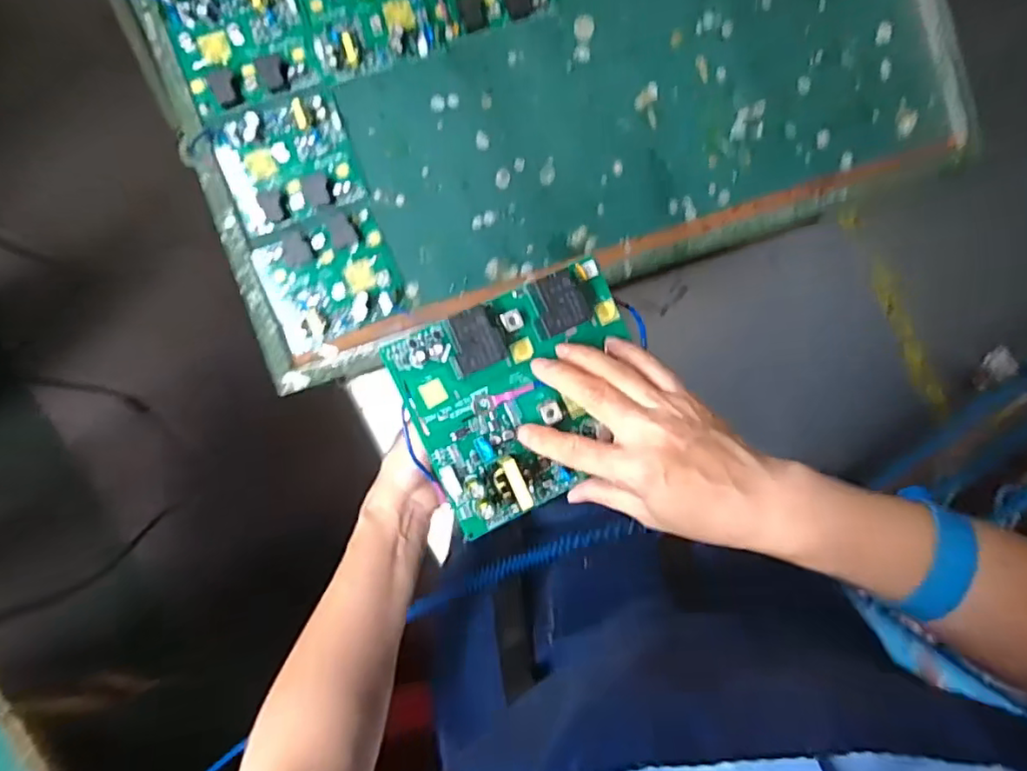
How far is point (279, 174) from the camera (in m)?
0.603
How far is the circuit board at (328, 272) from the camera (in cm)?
63.5
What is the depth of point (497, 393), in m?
0.306
